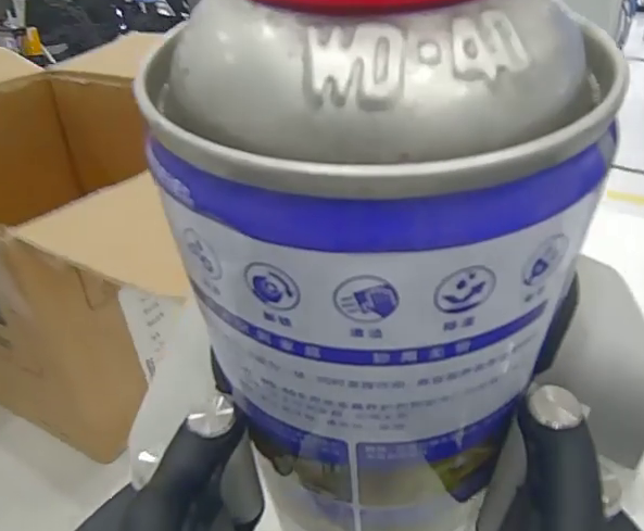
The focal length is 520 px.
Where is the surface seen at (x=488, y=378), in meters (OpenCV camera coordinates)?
(0.023, 0.017, 0.073)

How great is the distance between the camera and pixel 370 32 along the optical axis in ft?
0.18

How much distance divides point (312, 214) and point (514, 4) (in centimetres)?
3.4

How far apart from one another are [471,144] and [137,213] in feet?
0.72

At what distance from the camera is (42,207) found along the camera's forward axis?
1.819 feet

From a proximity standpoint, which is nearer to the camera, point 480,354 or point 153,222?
point 480,354

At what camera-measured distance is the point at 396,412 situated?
0.07m

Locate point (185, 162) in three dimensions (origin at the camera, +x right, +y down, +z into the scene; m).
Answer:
(-0.016, -0.011, 0.060)

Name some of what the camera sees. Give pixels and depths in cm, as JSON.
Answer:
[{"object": "spray can", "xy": [381, 298], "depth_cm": 5.9}]

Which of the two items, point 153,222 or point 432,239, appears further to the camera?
point 153,222

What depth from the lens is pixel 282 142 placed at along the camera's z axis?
0.06 meters

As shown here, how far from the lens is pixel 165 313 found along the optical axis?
325 mm

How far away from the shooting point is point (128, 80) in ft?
1.59

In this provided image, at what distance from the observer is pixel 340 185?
52 millimetres

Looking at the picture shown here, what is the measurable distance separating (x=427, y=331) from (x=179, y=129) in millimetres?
37

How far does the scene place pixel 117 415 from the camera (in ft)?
1.04

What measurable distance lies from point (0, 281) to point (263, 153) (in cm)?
26.4
